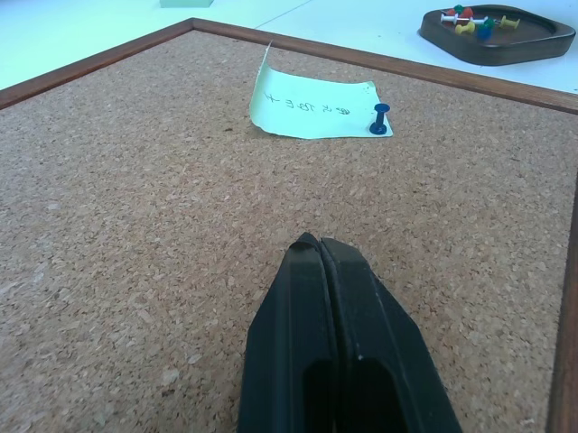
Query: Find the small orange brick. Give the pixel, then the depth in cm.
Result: I can't see the small orange brick here.
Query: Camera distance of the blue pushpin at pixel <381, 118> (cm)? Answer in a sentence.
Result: It's roughly 17.4 cm from the lens.
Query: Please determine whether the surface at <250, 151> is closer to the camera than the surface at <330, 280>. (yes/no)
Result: No
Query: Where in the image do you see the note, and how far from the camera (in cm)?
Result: <312, 107>, 19.5 cm
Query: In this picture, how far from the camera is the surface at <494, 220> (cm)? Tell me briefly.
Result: 13.4 cm or so.
